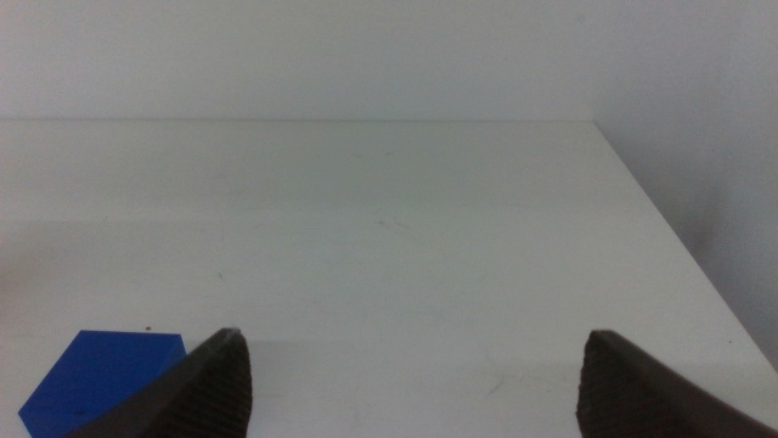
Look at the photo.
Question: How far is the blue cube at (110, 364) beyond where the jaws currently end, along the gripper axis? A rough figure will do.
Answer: About 4 inches along the axis.

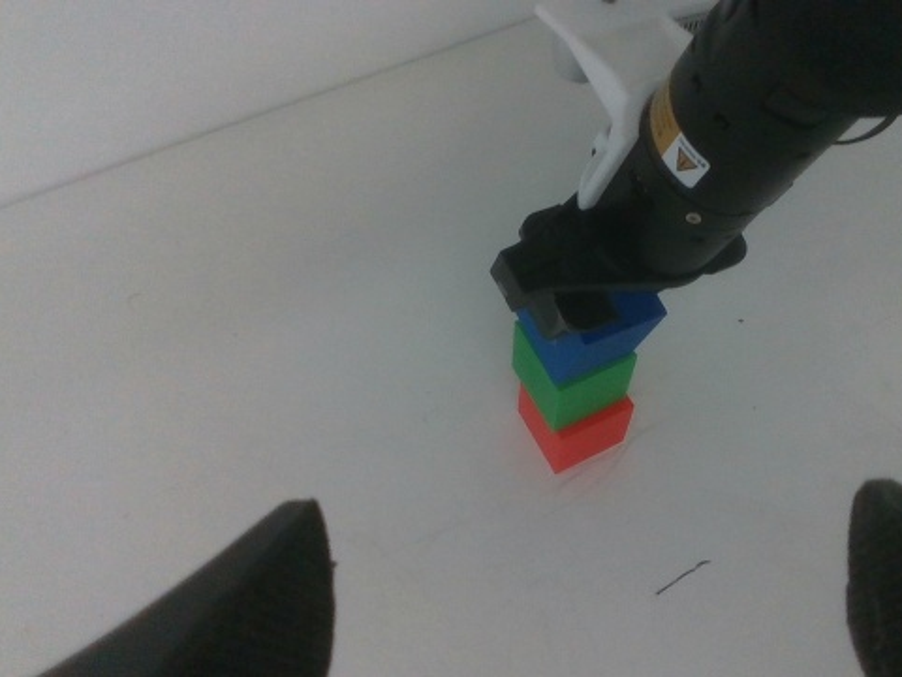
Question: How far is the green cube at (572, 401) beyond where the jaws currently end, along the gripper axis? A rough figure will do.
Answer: About 12 inches along the axis.

